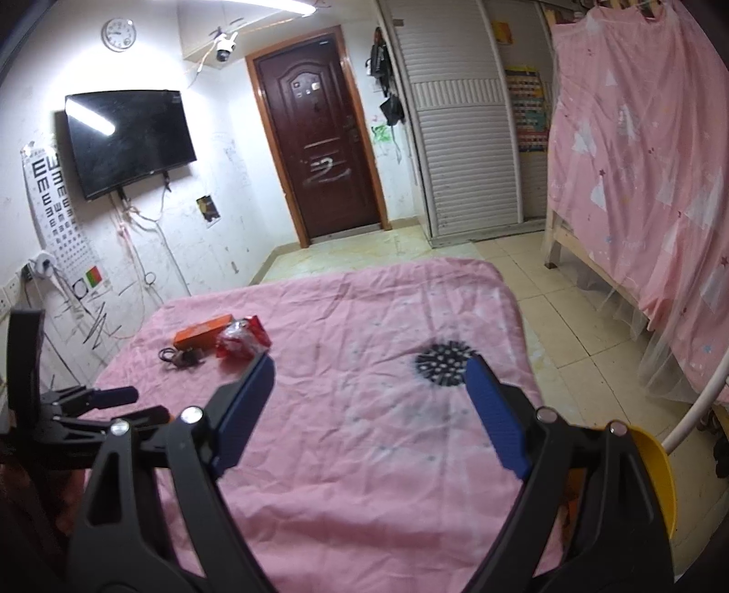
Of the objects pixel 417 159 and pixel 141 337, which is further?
pixel 417 159

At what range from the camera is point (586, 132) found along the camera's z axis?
0.880 meters

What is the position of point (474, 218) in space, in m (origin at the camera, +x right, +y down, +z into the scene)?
(0.798, -0.526, 1.992)

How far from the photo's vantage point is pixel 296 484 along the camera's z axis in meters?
0.147

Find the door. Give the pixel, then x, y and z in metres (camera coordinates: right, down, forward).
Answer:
[319, 137], at (-0.462, -1.395, 2.319)

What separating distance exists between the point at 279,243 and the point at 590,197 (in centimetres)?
265.9

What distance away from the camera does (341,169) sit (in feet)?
8.113

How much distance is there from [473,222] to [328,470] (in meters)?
2.118

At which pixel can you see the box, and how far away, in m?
(203, 336), 0.296 m

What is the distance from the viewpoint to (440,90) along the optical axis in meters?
1.501

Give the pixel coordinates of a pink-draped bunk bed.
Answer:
(638,183)

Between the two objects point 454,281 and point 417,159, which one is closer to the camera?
point 454,281

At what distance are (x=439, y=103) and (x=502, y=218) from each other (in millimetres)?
993

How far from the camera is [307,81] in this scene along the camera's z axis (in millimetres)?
2035

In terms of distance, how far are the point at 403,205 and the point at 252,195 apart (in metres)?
1.450

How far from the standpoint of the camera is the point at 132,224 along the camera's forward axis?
1008 millimetres

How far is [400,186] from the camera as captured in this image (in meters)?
2.449

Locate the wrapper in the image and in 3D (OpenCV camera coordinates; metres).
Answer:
[242,340], at (-0.129, 0.053, 0.261)

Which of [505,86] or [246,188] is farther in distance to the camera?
[246,188]

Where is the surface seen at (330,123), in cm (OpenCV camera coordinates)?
(-35.8, -151.7, 226.2)

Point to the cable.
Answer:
[180, 356]

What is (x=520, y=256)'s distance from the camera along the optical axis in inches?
68.32
